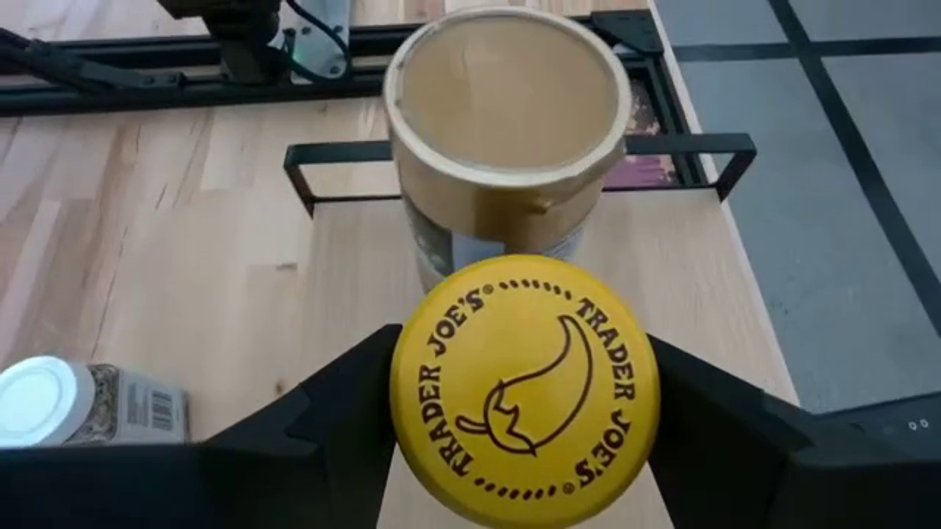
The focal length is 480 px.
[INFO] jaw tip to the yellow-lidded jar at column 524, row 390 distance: 2.9 centimetres
